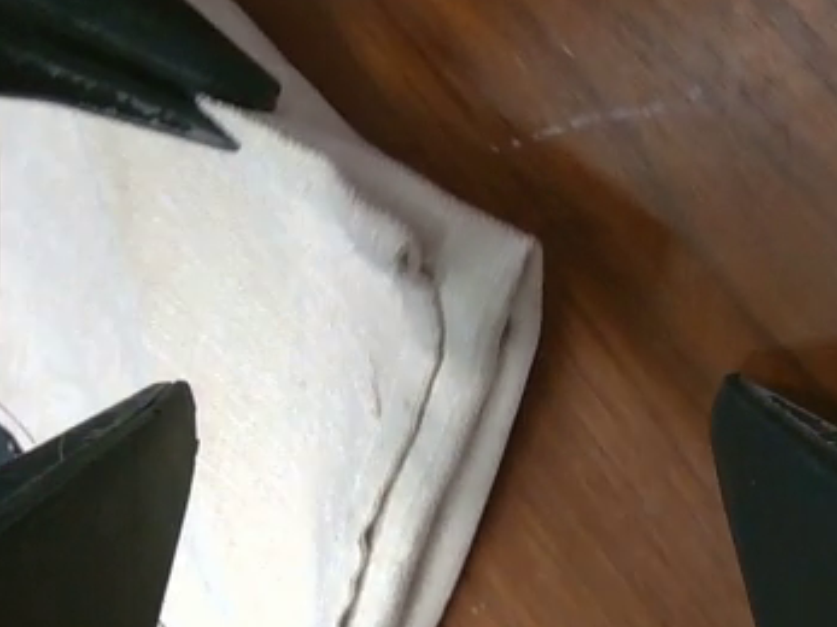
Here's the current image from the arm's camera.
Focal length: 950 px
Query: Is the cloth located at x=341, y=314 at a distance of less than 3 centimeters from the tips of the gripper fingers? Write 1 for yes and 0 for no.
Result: 0
